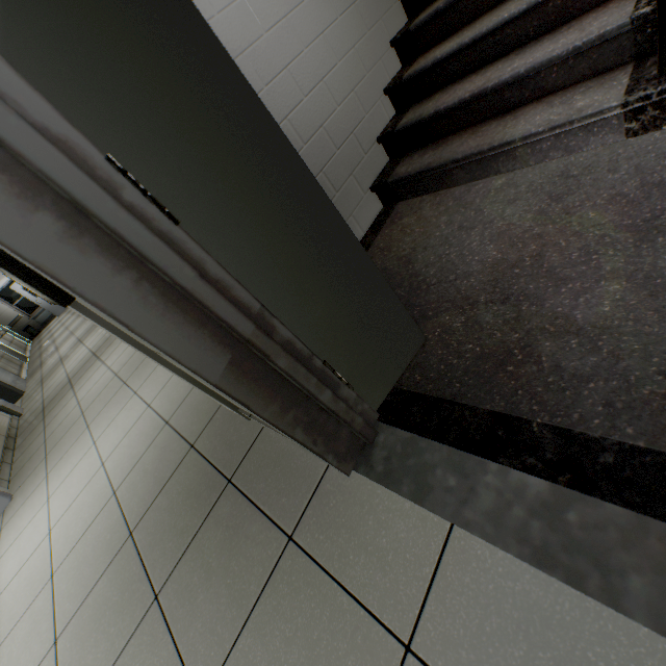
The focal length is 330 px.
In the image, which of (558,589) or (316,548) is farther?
(316,548)

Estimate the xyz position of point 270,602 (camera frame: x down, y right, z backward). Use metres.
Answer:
(0.87, -0.20, -1.07)

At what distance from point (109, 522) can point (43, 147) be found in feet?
6.95

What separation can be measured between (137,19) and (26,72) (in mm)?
233

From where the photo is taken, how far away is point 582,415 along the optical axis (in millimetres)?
888

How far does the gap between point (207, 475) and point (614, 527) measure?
5.22ft

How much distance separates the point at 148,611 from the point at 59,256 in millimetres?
1482

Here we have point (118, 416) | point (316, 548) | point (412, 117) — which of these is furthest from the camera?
point (118, 416)

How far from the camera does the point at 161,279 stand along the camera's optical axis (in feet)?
2.44

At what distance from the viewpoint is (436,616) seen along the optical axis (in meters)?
0.81

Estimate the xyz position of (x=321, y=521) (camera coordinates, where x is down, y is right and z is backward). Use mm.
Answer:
(650, -41, -1146)

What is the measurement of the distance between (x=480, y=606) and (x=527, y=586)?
117 millimetres

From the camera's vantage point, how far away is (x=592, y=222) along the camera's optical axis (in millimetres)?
1254

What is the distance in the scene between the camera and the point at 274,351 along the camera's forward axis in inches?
36.0

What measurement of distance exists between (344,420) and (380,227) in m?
1.53

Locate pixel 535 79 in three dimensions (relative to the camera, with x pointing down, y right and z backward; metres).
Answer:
(-1.25, 1.00, -1.64)

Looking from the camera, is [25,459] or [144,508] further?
[25,459]

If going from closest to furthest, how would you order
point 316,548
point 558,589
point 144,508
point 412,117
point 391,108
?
point 558,589, point 316,548, point 144,508, point 412,117, point 391,108

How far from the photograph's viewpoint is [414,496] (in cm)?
101

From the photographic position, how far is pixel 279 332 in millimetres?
956

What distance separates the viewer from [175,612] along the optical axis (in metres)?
1.27

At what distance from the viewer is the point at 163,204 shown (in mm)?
748

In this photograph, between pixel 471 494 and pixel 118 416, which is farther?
pixel 118 416
